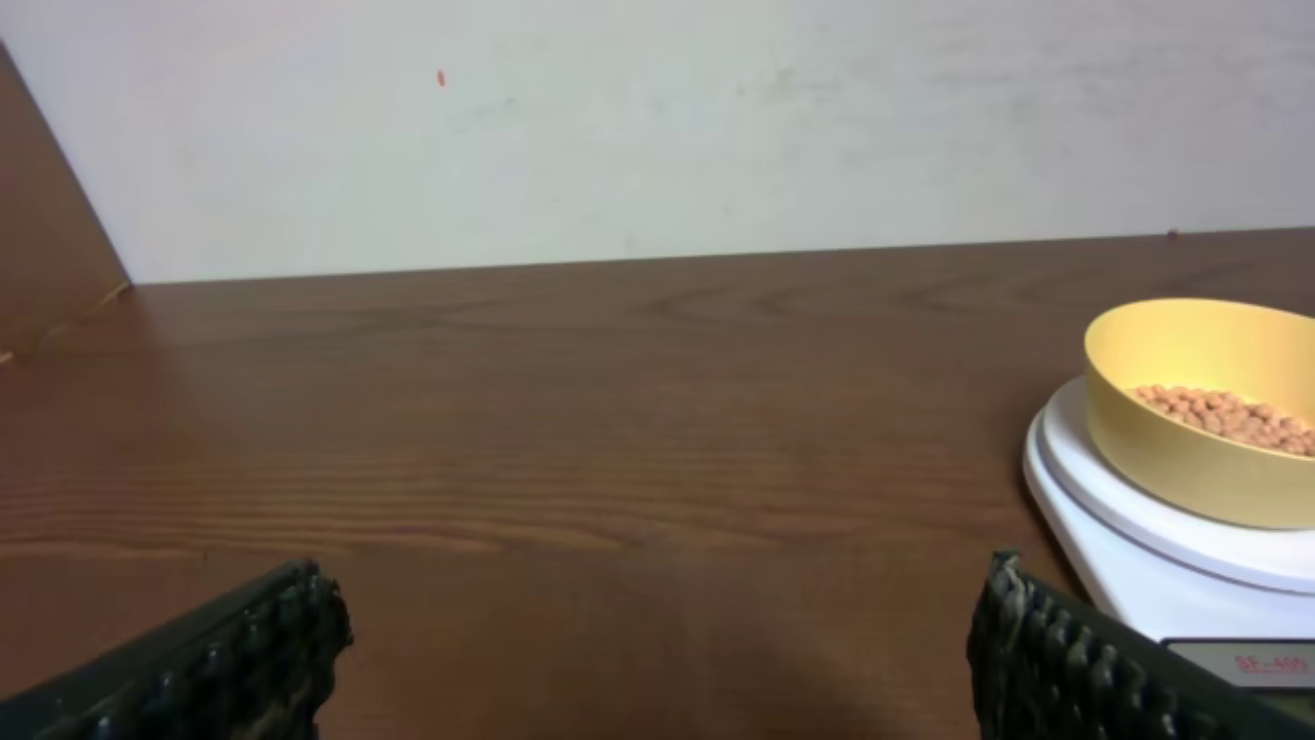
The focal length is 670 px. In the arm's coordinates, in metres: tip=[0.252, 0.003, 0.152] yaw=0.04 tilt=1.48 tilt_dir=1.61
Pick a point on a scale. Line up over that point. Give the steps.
Scale: at (1151, 543)
Going straight down, the gripper lands: below the picture
Gap right in the picture ≈ 0.188 m
Gap up in the picture ≈ 0.126 m
Picture right, in the arm's axes = (cos(yaw), sin(yaw)) = (cos(0.04), sin(0.04)) = (0.999, 0.040)
Picture up, in the arm's axes = (-sin(yaw), cos(yaw)) = (-0.040, 0.999)
Move = gap right × picture right + gap up × picture up = 0.188 × (0.999, 0.040) + 0.126 × (-0.040, 0.999) = (0.183, 0.133) m
Target = tip + move = (0.252, 0.003) + (0.183, 0.133) = (0.435, 0.136) m
Distance to move = √(0.183² + 0.133²) = 0.226 m
Lined up to begin with (within 0.02 m)? 0.226 ≥ 0.02, so no
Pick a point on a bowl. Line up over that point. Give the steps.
Bowl: at (1213, 414)
Going straight down, the gripper lands: below the picture
Gap right in the picture ≈ 0.238 m
Gap up in the picture ≈ 0.175 m
Picture right, in the arm's axes = (cos(yaw), sin(yaw)) = (cos(0.04), sin(0.04)) = (0.999, 0.040)
Picture up, in the arm's axes = (-sin(yaw), cos(yaw)) = (-0.040, 0.999)
Move = gap right × picture right + gap up × picture up = 0.238 × (0.999, 0.040) + 0.175 × (-0.040, 0.999) = (0.231, 0.184) m
Target = tip + move = (0.252, 0.003) + (0.231, 0.184) = (0.483, 0.187) m
Distance to move = √(0.231² + 0.184²) = 0.295 m
Lined up to begin with (within 0.02 m)? 0.295 ≥ 0.02, so no
